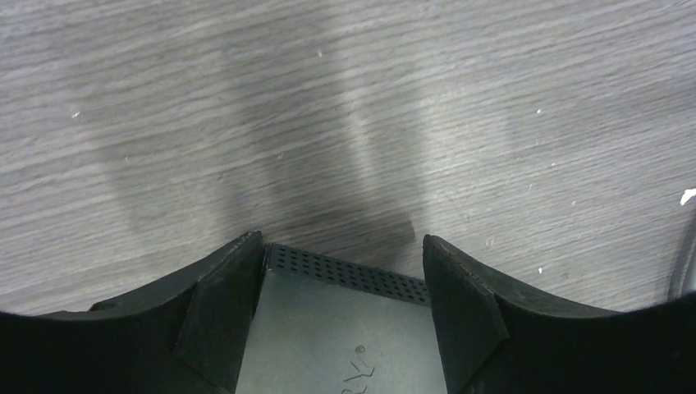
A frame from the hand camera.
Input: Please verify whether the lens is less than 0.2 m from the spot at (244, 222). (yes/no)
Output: Yes
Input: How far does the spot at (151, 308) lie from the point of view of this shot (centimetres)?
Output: Its depth is about 7.0 cm.
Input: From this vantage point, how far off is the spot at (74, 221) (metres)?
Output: Roughly 0.138 m from the viewpoint.
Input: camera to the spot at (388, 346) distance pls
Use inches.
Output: About 5.6 in from the camera.
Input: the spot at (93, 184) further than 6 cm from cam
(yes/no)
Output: Yes
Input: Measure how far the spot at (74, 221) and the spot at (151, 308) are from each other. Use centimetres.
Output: About 9.7 cm, straight-line.
